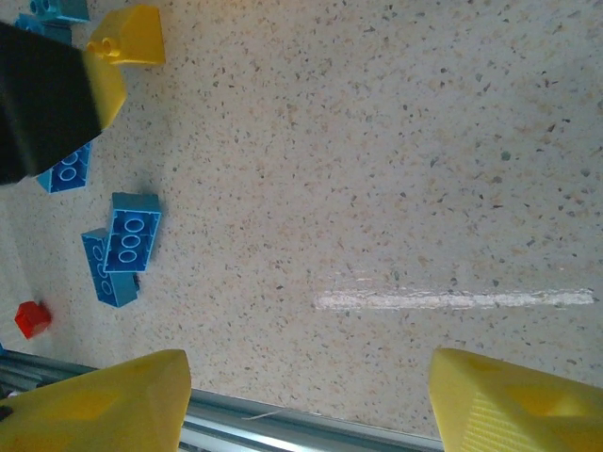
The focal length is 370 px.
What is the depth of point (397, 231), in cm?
18.6
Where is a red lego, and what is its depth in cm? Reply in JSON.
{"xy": [32, 317], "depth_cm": 44.5}
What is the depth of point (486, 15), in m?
0.140
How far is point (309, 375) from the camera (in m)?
0.249
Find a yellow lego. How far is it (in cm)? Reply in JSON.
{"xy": [128, 37], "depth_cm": 20.9}
